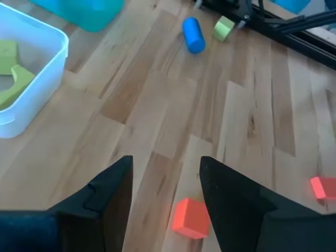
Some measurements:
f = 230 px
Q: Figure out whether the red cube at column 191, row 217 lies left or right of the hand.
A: right
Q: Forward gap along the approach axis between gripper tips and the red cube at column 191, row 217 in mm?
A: 90
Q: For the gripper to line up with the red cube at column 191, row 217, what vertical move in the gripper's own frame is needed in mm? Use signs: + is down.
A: +111
